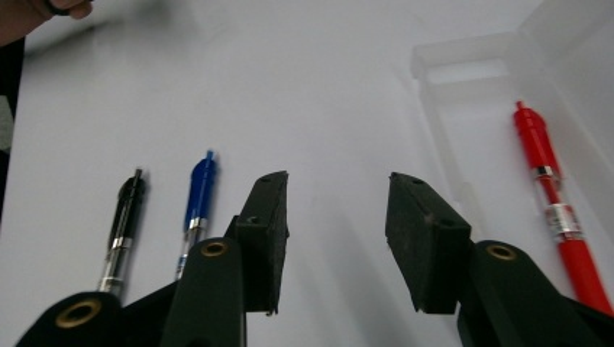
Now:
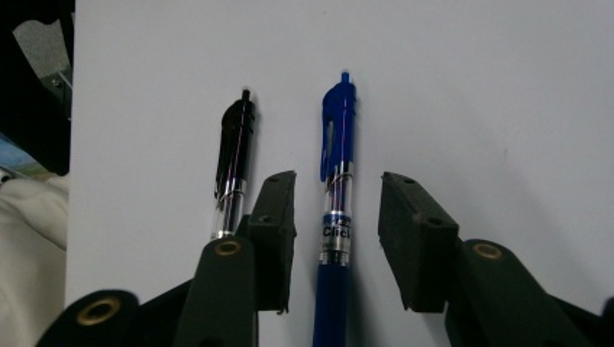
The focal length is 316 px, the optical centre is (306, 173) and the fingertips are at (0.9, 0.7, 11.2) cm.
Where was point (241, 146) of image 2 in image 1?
[129, 213]
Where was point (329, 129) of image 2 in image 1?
[193, 194]
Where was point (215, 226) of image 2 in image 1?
[102, 274]
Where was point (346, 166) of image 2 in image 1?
[200, 221]
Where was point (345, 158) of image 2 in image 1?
[200, 214]
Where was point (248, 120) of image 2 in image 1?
[137, 193]
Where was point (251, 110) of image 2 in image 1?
[140, 185]
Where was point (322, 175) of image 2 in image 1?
[184, 228]
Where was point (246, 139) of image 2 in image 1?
[134, 207]
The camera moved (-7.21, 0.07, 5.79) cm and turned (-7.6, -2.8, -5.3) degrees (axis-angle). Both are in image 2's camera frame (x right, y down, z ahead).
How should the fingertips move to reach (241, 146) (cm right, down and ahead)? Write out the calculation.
Match in image 1: (129, 213)
Lens distortion: small
Corrected for the turn = (129, 213) rotated by (7.6, 2.8, 5.3) degrees = (149, 155)
Parallax in x = 149 - 241 = -92 px
Pixels from centre = 149 - 306 = -157 px
Depth = (focal length * move right - pixels from centre * move ahead) / parallax = (316 * (-7.21) - (-157) * 5.79) / (-92) = (-2278.36 - (-909.03)) / (-92) = -1369.33 / (-92) = 14.9 cm
Right of the camera = (x - centre x) * depth / focal length = (241 - 306) * 14.9 / 316 = -3.1 cm
Down from the camera = (y - centre y) * depth / focal length = (146 - 173) * 14.9 / 316 = -1.3 cm
Offset = (right, down, depth) - fingertips = (-3.1, -1.3, 14.9) - (0.9, 0.7, 11.2) = (-4.0, -2.0, 3.7) cm
If I closed now, would that point be between the fingertips? no
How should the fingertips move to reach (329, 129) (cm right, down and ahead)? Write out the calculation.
Match in image 1: (193, 194)
Lens distortion: small
Corrected for the turn = (193, 194) rotated by (7.6, 2.8, 5.3) degrees = (210, 142)
Parallax in x = 210 - 329 = -119 px
Pixels from centre = 210 - 306 = -96 px
Depth = (focal length * move right - pixels from centre * move ahead) / parallax = (316 * (-7.21) - (-96) * 5.79) / (-119) = (-2278.36 - (-555.84)) / (-119) = -1722.52 / (-119) = 14.5 cm
Right of the camera = (x - centre x) * depth / focal length = (329 - 306) * 14.5 / 316 = 1.1 cm
Down from the camera = (y - centre y) * depth / focal length = (129 - 173) * 14.5 / 316 = -2.0 cm
Offset = (right, down, depth) - fingertips = (1.1, -2.0, 14.5) - (0.9, 0.7, 11.2) = (0.2, -2.7, 3.3) cm
If I closed now, would that point be between the fingertips? no
